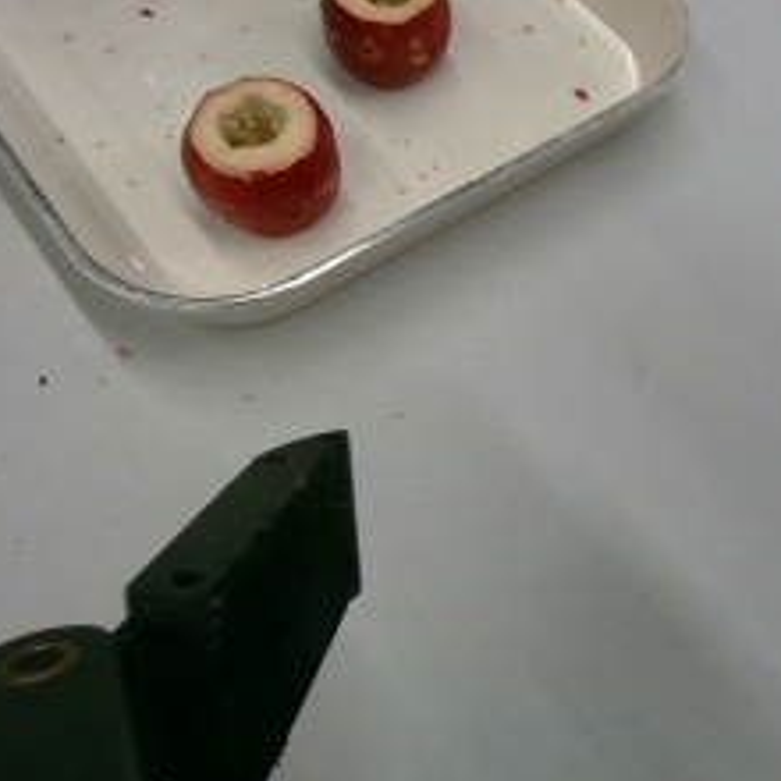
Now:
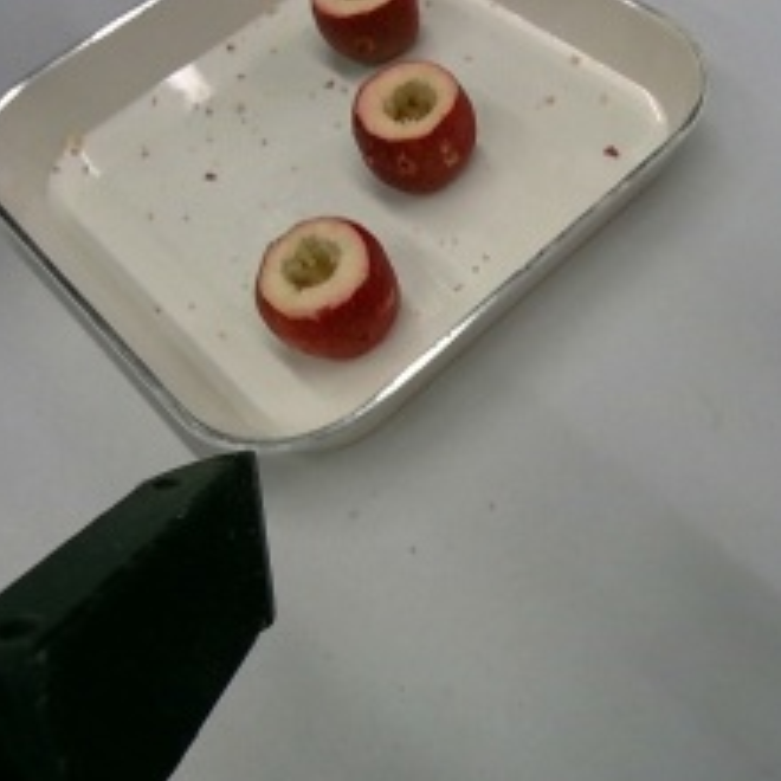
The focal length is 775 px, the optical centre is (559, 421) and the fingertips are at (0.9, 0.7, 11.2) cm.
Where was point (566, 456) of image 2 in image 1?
[484, 381]
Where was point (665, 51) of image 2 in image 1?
[652, 10]
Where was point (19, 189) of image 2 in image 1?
out of view
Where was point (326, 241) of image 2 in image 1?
[273, 104]
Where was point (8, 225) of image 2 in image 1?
out of view
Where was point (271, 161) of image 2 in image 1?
[219, 14]
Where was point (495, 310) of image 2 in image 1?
[440, 218]
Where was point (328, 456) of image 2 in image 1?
[230, 333]
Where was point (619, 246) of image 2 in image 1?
[572, 187]
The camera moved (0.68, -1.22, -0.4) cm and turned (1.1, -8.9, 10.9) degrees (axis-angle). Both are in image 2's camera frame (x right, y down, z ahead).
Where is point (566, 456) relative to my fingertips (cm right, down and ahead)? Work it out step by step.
In image 1: (484, 381)
Lens distortion: small
Corrected for the turn = (484, 381) rotated by (-1.1, 8.9, -10.9) degrees = (599, 399)
Disparity in y = 399 - 456 = -57 px
Pixels from centre = 399 - 421 = -22 px
Depth = (focal length × move down - pixels from centre × move ahead) / disparity = (775 × (-1.22) - (-22) × (-0.4)) / (-57) = (-945.5 - 8.8) / (-57) = -954.3 / (-57) = 16.7 cm
Right of the camera = (x - centre x) × depth / focal length = (566 - 559) × 16.7 / 775 = 0.2 cm
Down from the camera = (y - centre y) × depth / focal length = (456 - 421) × 16.7 / 775 = 0.8 cm
Offset = (right, down, depth) - fingertips = (0.2, 0.8, 16.7) - (0.9, 0.7, 11.2) = (-0.7, 0.1, 5.5) cm
Is that point where the fingertips would close? no
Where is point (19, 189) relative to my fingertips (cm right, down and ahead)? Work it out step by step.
In image 1: out of view, so can't triangulate
Depth ≈ 20.3 cm
Right of the camera ≈ -14.3 cm
Down from the camera ≈ -6.1 cm
Offset = (right, down, depth) - fingertips = (-14.3, -6.1, 20.3) - (0.9, 0.7, 11.2) = (-15.2, -6.8, 9.1) cm
Is that point where the fingertips would close? no
